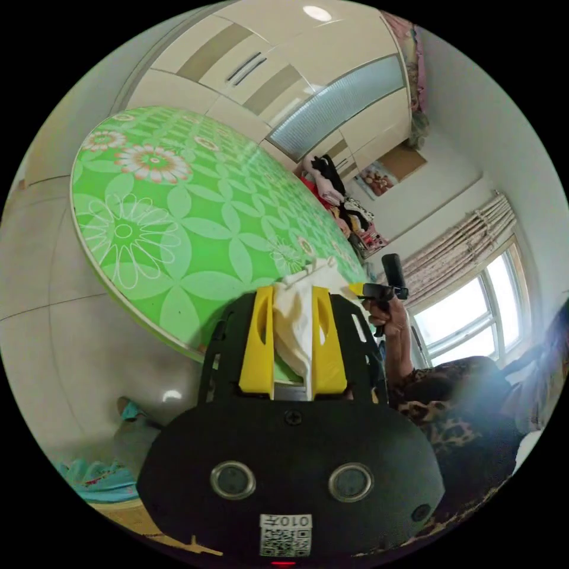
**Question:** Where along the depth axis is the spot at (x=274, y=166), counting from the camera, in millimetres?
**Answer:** 680 millimetres.

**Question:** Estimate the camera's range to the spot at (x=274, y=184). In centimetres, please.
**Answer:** 48.8 centimetres.

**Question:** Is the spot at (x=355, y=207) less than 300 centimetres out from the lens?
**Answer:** Yes.

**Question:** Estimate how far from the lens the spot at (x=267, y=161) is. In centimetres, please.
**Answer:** 63.2 centimetres.

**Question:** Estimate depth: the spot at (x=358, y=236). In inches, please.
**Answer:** 80.4 inches.

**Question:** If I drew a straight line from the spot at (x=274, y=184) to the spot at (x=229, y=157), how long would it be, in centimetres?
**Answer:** 18.0 centimetres.

